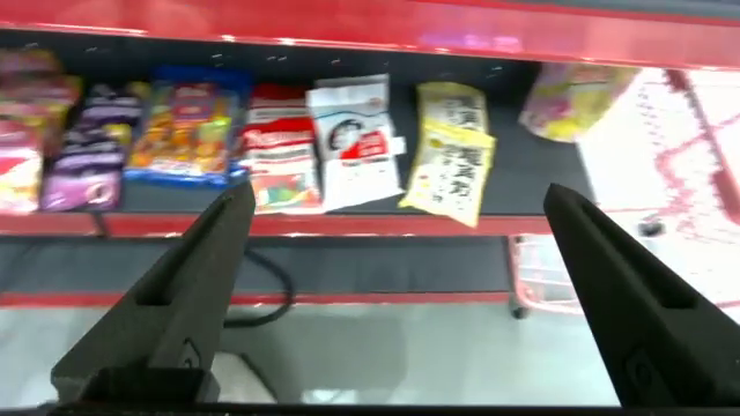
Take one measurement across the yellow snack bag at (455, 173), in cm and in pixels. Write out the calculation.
True size ≈ 12.8 cm
Edges: (414, 162), (485, 182)
Size in the image = √((485 − 414)² + (182 − 162)²) = 74 px
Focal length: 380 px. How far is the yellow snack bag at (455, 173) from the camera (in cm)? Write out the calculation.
Distance from the camera = focal length × true size ÷ size in the image = 380 × 12.8 ÷ 74 = 65.7 cm
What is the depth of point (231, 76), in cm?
69.5
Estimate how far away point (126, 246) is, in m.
0.965
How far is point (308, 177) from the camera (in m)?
0.636
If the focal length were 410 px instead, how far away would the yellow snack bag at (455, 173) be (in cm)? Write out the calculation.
Distance from the camera = focal length × true size ÷ size in the image = 410 × 12.8 ÷ 74 = 70.9 cm
